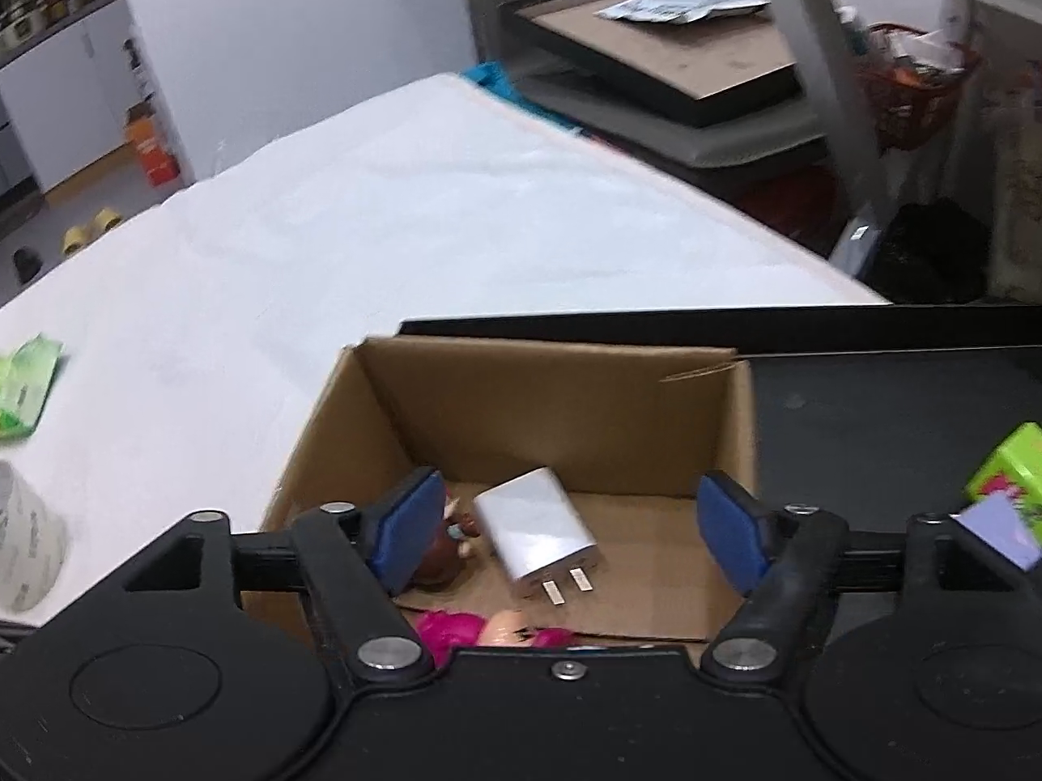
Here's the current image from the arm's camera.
The photo shows the black tray at (915,384), relative to the cardboard box at (551,400), on the right.
If the robot picked up the black tray at (915,384), it would carry it to the magenta bear toy by moving it to the left in the frame.
The vertical direction in the picture that takes the black tray at (915,384) to the white plug charger is down.
